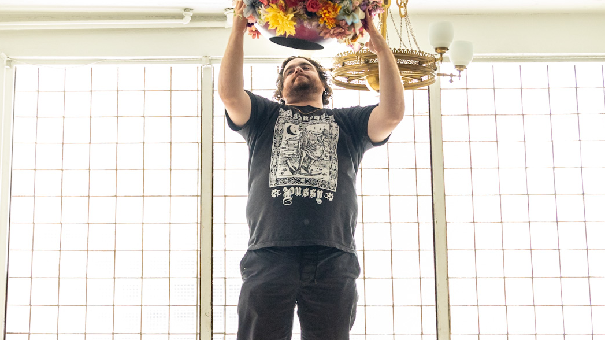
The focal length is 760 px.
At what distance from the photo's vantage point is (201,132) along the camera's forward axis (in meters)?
5.65

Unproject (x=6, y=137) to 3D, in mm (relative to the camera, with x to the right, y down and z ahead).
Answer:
(-2232, -247, 5561)

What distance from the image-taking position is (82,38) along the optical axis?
5.66 metres

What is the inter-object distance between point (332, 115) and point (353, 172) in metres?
0.23

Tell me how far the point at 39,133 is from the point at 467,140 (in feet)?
10.8

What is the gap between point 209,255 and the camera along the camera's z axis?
5.48 meters

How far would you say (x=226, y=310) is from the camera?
549 cm

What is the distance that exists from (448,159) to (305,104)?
3136 mm

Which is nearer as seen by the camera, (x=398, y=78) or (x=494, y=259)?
(x=398, y=78)

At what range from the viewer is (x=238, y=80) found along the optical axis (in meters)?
2.65

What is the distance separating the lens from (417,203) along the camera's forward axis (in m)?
5.79

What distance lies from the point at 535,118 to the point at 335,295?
152 inches

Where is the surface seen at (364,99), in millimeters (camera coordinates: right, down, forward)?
(493, -571, 6246)

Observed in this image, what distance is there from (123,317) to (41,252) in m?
0.79

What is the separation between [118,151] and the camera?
575 centimetres

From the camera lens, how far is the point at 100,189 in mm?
5690

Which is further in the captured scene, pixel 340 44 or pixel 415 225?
pixel 415 225

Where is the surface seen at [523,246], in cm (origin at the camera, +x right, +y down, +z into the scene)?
(165, 57, 587)

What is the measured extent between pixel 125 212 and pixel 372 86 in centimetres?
297

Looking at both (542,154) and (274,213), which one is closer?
(274,213)

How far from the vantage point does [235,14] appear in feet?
8.39
